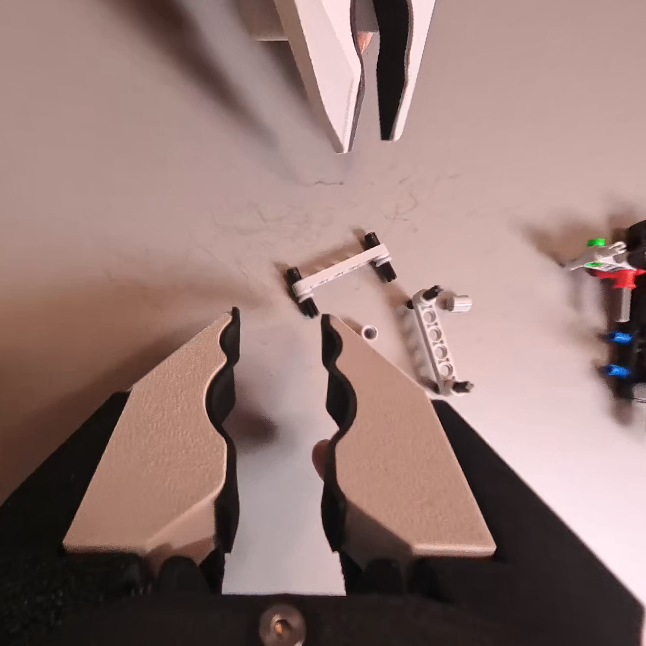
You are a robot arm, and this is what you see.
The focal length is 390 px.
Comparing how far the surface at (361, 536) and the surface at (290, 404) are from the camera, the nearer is the surface at (361, 536).
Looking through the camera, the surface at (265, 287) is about 174 mm away.
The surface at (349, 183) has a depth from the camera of 194 mm.
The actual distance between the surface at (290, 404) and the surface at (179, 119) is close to 138 mm.
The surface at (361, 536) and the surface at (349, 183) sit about 163 mm from each other.
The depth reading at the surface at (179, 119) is 182 mm.
